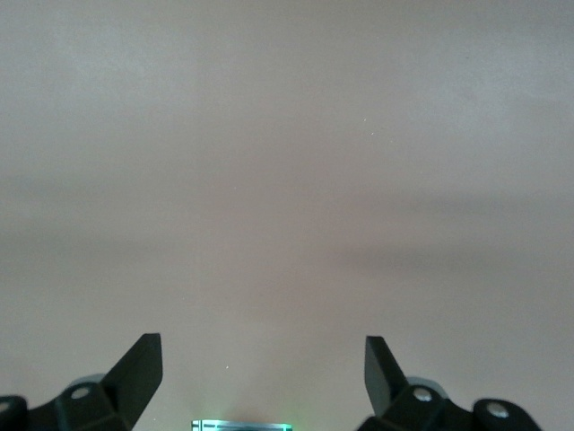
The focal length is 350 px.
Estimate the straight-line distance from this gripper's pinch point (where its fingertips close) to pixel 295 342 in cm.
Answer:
47.8

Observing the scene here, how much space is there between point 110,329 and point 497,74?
0.745 m

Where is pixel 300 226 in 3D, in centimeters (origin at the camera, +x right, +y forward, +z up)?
(1.9, 55.7, -1.6)

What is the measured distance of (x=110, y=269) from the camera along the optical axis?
579 millimetres

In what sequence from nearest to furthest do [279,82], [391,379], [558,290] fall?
[391,379], [279,82], [558,290]

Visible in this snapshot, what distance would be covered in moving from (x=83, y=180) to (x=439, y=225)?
1.862 ft

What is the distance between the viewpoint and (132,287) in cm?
58.7

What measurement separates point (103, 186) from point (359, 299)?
0.454m

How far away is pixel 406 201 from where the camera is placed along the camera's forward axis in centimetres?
54.5

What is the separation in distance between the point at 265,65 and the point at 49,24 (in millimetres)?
306

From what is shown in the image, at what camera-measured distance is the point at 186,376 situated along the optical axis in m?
0.635

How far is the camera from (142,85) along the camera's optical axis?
501 mm

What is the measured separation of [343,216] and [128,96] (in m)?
0.369

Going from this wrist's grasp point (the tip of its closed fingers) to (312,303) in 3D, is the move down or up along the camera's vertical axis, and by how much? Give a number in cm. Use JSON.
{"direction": "down", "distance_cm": 8.7}

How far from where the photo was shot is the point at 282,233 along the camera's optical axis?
22.07 inches

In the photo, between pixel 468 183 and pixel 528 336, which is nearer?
pixel 468 183

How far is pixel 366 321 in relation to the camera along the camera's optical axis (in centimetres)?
60.1

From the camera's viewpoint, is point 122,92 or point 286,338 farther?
point 286,338

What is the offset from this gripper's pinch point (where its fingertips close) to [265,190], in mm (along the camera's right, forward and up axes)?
(-26, 378, 100)

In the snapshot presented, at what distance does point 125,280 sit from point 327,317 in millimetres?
351

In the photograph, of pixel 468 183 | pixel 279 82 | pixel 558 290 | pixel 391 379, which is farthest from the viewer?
pixel 558 290

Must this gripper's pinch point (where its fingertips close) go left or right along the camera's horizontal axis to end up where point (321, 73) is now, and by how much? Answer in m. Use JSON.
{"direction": "right", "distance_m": 0.057}

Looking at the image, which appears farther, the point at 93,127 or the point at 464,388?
the point at 464,388

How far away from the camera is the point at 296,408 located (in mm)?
651

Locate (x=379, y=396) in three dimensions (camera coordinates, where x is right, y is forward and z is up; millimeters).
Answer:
(33, 126, -65)

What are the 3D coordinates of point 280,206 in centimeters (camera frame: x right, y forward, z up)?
(-1.4, 54.8, 1.7)

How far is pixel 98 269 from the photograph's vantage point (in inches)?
22.79
